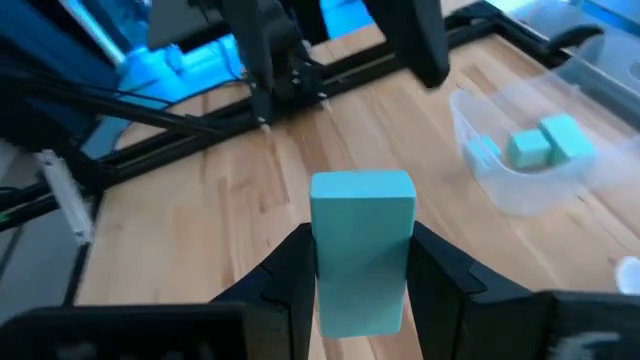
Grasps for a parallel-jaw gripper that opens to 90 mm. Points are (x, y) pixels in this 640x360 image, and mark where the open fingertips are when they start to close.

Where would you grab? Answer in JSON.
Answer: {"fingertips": [[503, 148], [576, 195]]}

